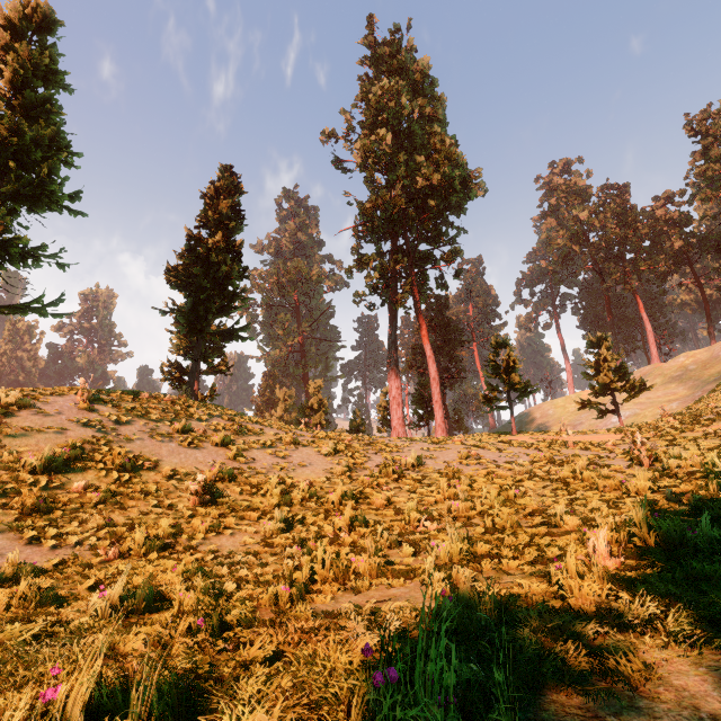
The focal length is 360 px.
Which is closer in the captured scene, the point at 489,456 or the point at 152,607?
the point at 152,607

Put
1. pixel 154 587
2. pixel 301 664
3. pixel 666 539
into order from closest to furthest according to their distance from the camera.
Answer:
1. pixel 301 664
2. pixel 666 539
3. pixel 154 587

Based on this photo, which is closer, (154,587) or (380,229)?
(154,587)

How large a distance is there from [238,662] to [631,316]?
7864cm

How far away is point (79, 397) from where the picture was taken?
450 inches

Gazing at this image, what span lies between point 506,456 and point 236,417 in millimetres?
11192

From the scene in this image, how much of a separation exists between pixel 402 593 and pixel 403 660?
7.77ft

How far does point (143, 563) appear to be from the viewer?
509 centimetres

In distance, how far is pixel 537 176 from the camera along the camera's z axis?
67.6 metres

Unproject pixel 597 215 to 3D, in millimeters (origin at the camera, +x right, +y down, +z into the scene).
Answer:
(38975, -23793, 59250)

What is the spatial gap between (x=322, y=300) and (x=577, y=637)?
255ft

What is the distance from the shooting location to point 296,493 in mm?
8766

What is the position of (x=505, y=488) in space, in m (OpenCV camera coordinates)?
(3.32, 2.93, 8.26)

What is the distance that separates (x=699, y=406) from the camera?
1931 centimetres

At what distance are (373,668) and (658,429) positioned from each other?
64.2ft

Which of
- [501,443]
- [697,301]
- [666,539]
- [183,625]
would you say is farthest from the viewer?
[697,301]

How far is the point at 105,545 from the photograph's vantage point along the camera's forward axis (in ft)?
19.2

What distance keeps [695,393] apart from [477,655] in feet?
138

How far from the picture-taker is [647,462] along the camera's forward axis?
951 cm

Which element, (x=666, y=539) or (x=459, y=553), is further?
(x=459, y=553)

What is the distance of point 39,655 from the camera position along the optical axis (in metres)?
2.33

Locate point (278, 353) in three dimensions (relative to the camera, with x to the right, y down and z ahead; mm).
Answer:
(-12312, -1104, 54344)

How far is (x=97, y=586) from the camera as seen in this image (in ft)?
14.4
